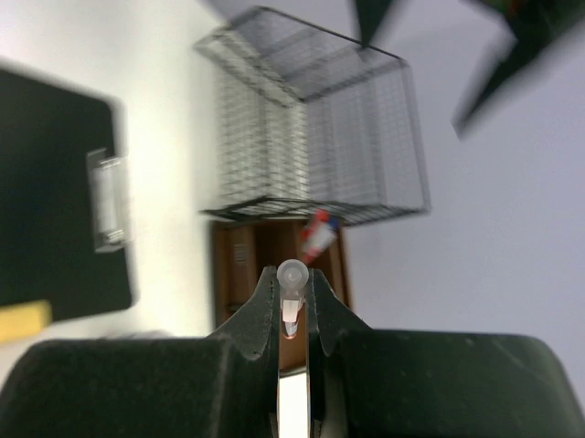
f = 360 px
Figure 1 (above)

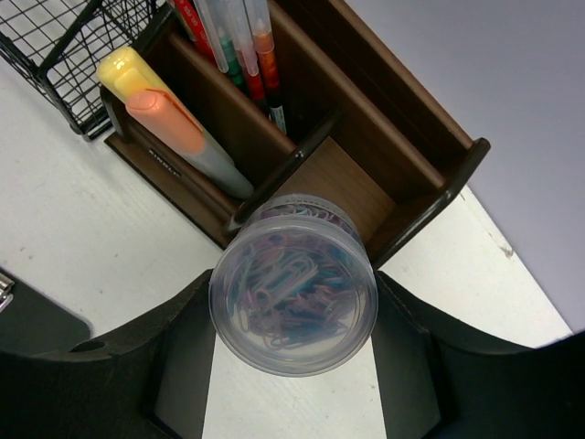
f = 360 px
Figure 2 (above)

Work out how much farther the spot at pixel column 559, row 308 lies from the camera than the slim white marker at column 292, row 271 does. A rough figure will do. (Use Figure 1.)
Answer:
About 33cm
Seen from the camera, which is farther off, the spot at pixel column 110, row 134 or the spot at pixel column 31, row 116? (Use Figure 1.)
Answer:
The spot at pixel column 110, row 134
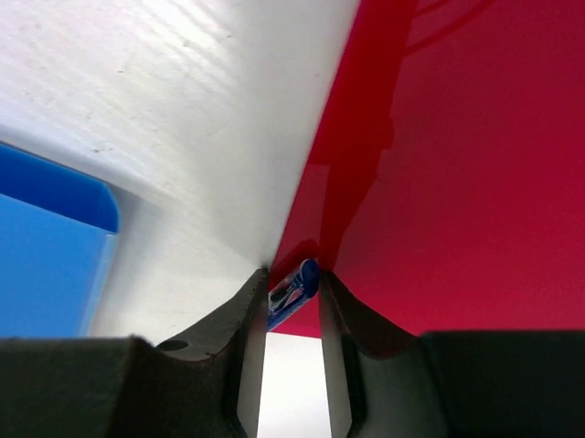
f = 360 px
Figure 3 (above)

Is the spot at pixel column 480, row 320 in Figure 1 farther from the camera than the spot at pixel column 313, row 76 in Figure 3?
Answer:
Yes
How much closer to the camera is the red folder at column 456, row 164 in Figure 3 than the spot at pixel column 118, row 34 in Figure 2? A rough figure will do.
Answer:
17cm
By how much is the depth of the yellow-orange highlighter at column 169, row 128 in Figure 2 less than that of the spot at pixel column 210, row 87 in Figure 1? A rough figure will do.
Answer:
34cm
